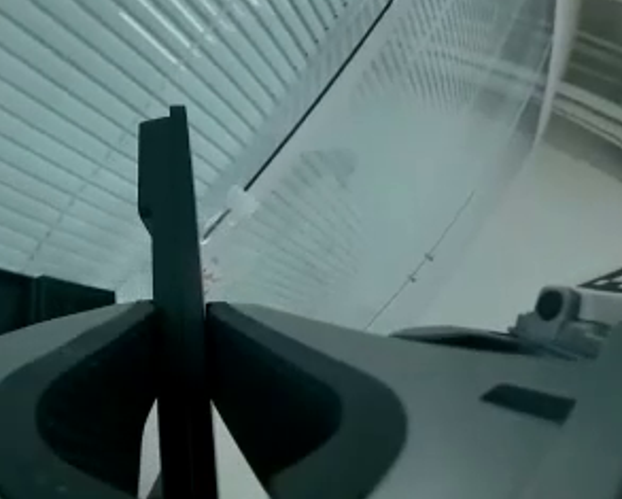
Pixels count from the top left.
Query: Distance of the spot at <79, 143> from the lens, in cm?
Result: The spot at <79, 143> sits about 23.5 cm away.
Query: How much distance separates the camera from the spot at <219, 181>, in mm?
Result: Close to 400 mm.
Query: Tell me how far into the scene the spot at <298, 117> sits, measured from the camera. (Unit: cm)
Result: Maybe 42.9 cm.
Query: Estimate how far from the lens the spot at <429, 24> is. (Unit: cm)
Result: Roughly 50.4 cm.
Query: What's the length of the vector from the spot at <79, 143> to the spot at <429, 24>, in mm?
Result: That's roughly 594 mm.
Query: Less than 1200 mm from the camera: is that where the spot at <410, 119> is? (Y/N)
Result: Y
